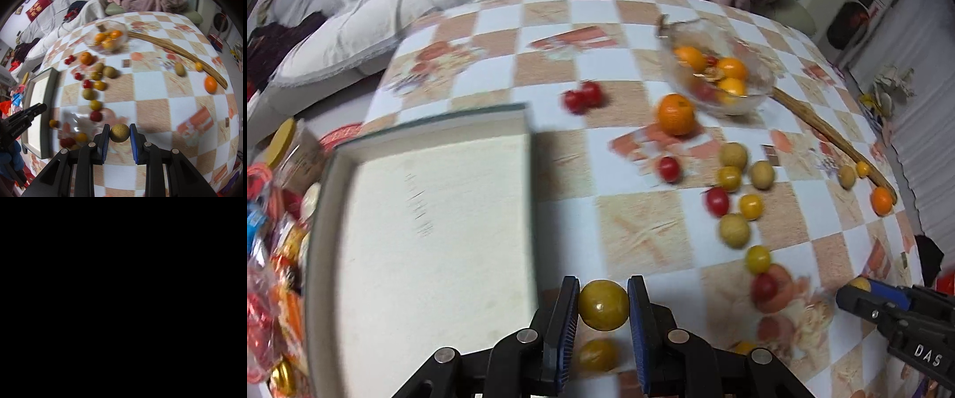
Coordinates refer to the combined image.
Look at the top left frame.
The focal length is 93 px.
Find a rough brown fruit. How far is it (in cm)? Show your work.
Position in the image: (119, 133)
Opposite edges: (119, 123), (119, 143)
Apparent size = 143 - 123 = 20 px
True size ~ 2.4 cm
Distance from the camera = focal length * true size / apparent size = 93 * 2.4 / 20 = 11.2 cm
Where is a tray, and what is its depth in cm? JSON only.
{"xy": [50, 96], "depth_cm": 22.5}
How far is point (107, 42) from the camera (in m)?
0.178
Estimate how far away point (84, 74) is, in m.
0.228
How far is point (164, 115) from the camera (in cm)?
15.9
